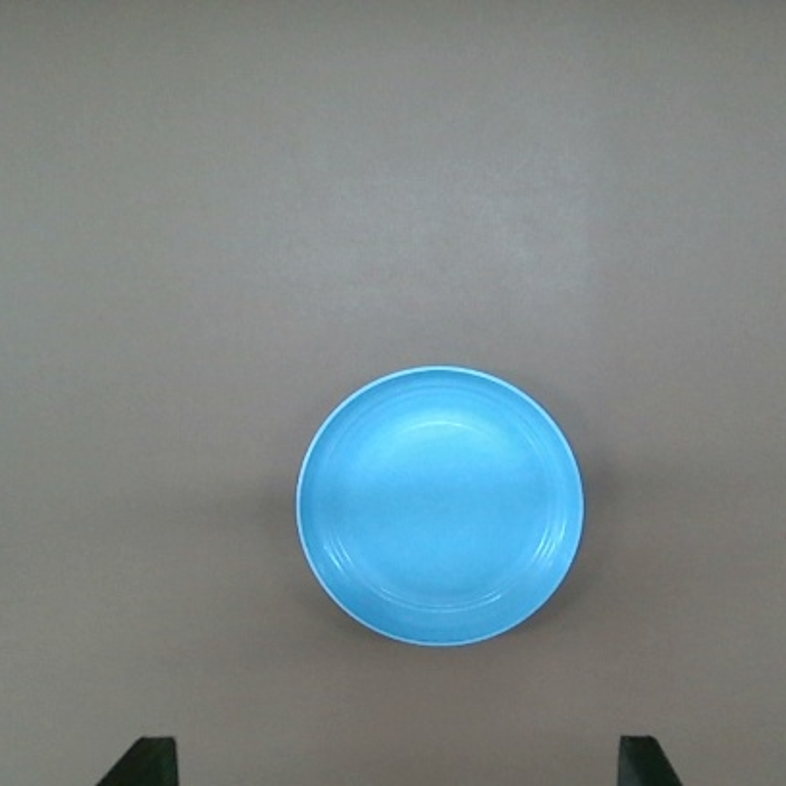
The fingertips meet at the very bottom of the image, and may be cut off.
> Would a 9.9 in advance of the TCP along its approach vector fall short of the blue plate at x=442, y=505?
yes
